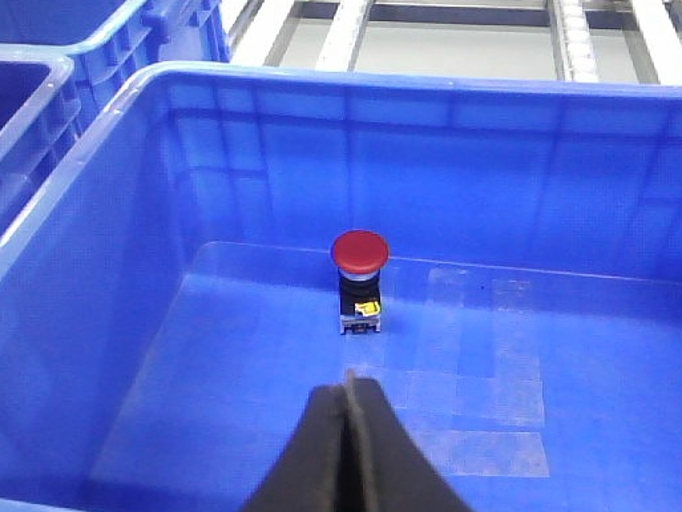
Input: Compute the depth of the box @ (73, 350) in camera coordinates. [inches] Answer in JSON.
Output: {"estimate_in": 14.6}
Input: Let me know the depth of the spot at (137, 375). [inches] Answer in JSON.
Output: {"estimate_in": 17.9}
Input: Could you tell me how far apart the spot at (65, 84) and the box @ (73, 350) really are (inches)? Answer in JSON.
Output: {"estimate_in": 7.4}
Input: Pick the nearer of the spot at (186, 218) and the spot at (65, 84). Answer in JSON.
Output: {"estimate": "spot at (65, 84)"}
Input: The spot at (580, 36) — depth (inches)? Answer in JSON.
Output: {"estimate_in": 33.4}
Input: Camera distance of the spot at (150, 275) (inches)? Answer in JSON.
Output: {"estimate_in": 18.3}
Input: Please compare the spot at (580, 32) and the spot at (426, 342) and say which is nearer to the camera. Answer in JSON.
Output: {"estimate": "spot at (426, 342)"}
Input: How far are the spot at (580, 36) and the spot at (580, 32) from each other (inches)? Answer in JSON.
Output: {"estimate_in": 0.5}
